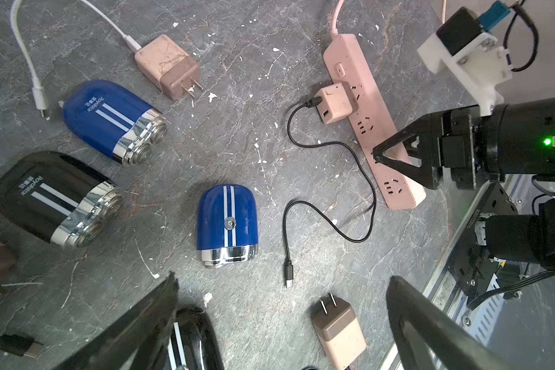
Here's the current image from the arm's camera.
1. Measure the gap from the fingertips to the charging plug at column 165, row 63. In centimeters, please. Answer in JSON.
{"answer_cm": 21.8}
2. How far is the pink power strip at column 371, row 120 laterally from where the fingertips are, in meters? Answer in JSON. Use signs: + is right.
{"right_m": 0.114}
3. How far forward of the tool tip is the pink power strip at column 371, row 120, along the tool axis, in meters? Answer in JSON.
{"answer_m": 0.209}
